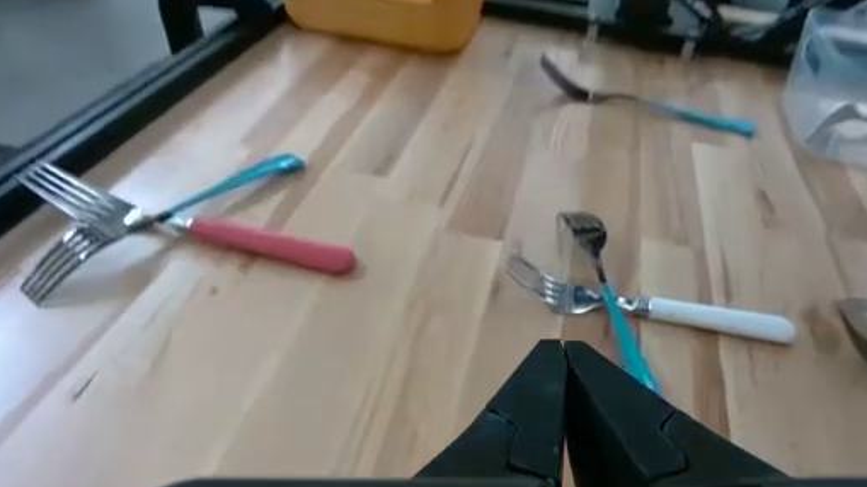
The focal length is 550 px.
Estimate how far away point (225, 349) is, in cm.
27.2
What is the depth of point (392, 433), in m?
0.249
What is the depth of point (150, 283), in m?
0.297
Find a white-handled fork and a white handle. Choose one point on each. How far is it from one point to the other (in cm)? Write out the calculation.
White-handled fork: pixel (571, 298), depth ≈ 32.0 cm
White handle: pixel (772, 327), depth ≈ 31.1 cm
Difference in the image plane ≈ 11.4 cm
Depth difference = 32.0 - 31.1 = 0.9 cm
Distance = √(difference in the image plane² + depth difference²) = √(11.4² + 0.9²) = 11.4 cm
